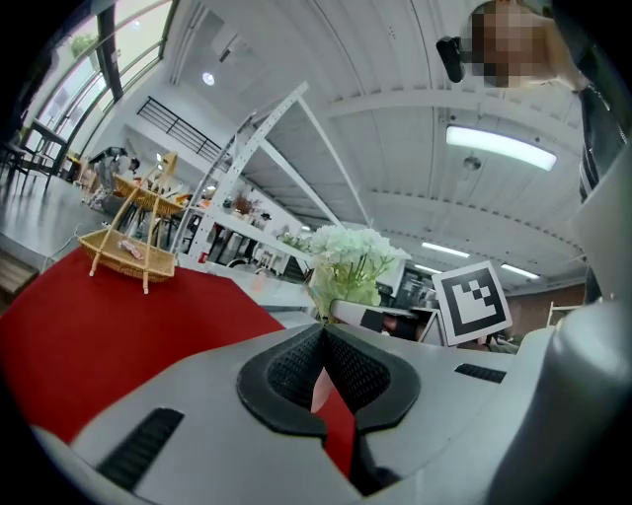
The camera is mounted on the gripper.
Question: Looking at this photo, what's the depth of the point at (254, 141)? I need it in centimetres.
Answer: 58.1

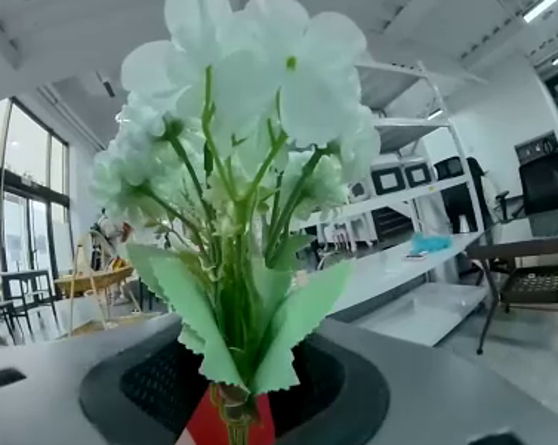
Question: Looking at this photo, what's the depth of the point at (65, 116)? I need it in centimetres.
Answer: 371.3

